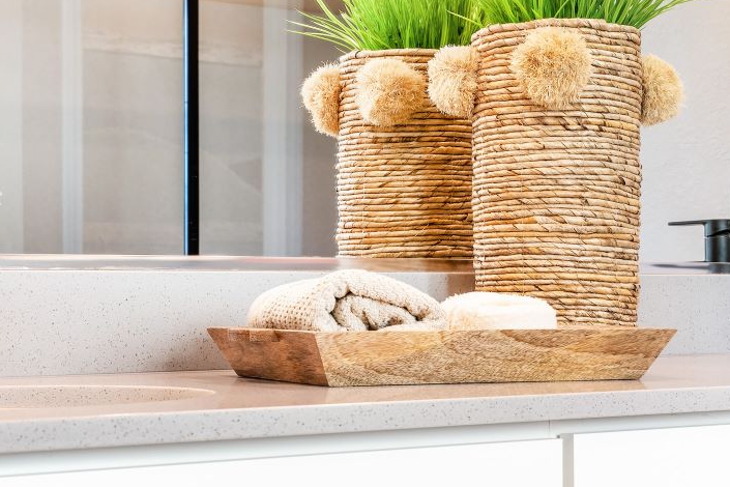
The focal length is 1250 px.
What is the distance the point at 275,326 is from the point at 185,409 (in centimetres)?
35

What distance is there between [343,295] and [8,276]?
13.6 inches

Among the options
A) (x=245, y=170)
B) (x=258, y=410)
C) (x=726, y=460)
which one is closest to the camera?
(x=258, y=410)

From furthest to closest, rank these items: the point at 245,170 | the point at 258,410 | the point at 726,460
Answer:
1. the point at 245,170
2. the point at 726,460
3. the point at 258,410

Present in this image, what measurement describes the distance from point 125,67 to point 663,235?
0.93 metres

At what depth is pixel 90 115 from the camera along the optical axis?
1259 millimetres

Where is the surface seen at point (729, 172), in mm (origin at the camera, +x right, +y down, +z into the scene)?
(573, -112, 1972)

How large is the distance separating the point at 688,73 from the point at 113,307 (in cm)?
102

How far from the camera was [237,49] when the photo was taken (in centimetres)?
136

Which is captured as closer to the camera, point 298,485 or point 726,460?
point 298,485

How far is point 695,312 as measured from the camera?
1754mm

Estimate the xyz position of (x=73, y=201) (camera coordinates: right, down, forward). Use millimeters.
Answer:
(-297, -43, 1269)

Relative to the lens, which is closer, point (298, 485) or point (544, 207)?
point (298, 485)

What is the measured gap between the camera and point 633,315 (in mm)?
1476

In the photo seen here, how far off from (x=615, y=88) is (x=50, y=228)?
2.17ft

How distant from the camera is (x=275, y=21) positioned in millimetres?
1400

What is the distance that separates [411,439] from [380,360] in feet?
0.55

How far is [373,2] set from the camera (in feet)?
5.00

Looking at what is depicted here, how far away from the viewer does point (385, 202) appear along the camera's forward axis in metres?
1.55

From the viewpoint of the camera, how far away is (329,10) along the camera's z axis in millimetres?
1464

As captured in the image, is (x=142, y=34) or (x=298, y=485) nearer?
(x=298, y=485)

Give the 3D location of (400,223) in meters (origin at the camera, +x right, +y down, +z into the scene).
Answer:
(0.04, -0.03, 1.57)

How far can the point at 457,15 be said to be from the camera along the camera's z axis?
1.58m
